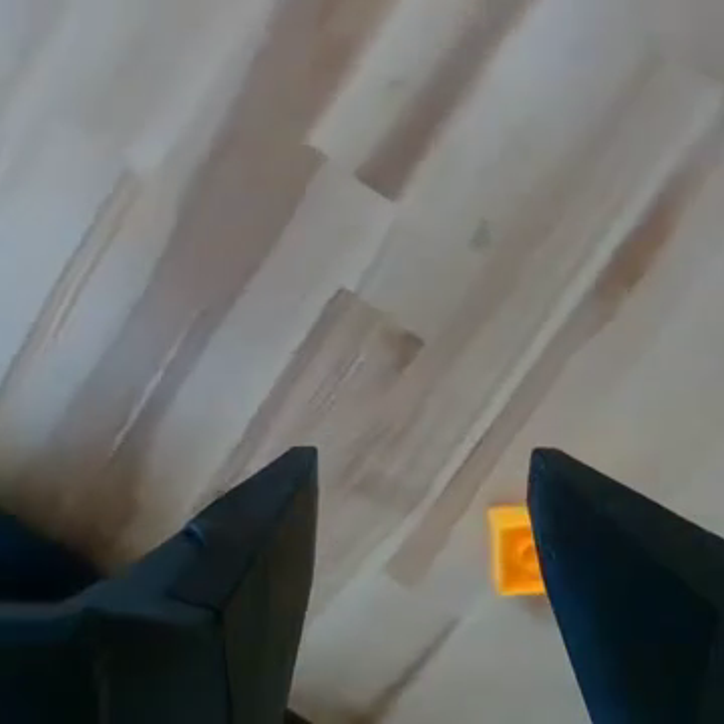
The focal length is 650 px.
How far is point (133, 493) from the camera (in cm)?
29.1
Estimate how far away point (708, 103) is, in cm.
26.6
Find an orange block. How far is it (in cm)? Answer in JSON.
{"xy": [515, 562], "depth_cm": 27.6}
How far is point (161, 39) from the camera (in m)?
0.258
